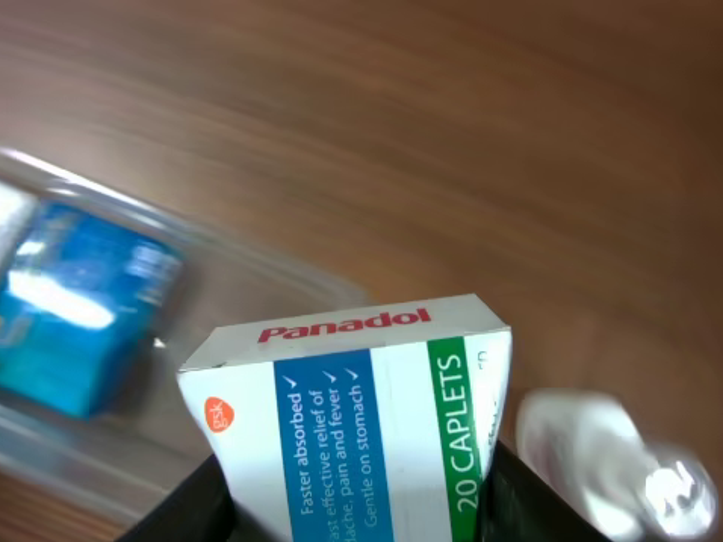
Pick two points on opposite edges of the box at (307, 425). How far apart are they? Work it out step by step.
Physical span ≈ 4.3 cm
Edge pixels: (204, 430), (500, 417)
Span in the image = sqrt((500 - 204)^2 + (430 - 417)^2) = 296 px
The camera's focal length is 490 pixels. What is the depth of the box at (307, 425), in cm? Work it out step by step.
Distance from the camera = focal length * physical span / span in the image = 490 * 4.3 / 296 = 7.1 cm
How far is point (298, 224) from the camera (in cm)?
33.8
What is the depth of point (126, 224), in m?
0.334
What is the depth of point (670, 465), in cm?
18.1
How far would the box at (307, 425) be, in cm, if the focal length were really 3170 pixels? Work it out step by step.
Distance from the camera = focal length * physical span / span in the image = 3170 * 4.3 / 296 = 46.1 cm
